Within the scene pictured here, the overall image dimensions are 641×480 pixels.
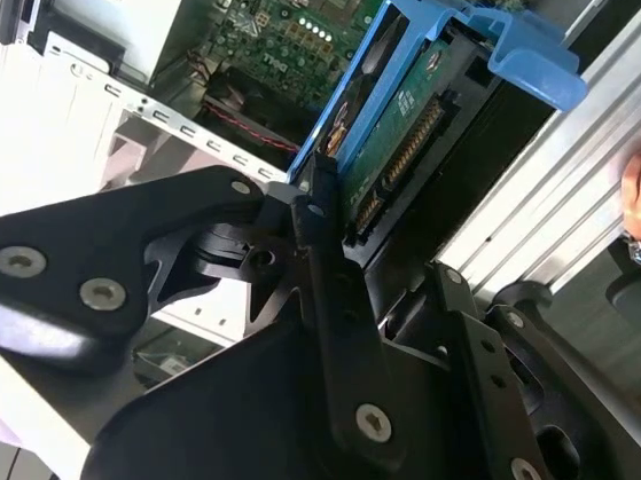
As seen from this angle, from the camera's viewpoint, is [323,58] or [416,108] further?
[323,58]

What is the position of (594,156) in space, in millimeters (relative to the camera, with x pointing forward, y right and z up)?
(516, 319, 98)

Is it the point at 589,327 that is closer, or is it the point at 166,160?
the point at 166,160

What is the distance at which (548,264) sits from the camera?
60.4 cm

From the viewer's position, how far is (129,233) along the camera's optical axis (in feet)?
0.269

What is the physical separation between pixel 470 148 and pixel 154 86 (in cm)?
30.6

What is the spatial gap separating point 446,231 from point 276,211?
0.046 metres

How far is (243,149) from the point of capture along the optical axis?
0.351 m

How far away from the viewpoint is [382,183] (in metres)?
0.121

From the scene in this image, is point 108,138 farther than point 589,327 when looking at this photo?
No

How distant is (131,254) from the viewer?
78 millimetres

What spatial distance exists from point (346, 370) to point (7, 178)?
0.653 meters

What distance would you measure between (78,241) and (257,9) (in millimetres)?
419

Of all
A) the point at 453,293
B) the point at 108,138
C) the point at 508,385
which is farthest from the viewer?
the point at 108,138

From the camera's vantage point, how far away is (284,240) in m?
0.116

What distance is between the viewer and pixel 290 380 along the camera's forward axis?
0.073 m

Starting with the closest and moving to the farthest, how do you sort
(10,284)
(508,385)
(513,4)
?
(10,284) < (508,385) < (513,4)

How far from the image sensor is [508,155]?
0.358ft

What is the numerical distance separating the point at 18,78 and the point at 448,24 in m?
0.547

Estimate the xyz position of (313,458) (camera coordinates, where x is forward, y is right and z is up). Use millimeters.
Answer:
(64, -1, -30)

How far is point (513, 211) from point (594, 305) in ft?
5.012

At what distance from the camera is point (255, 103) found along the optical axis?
0.386 m

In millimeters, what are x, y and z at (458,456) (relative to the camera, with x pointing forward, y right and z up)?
(74, 23, -35)
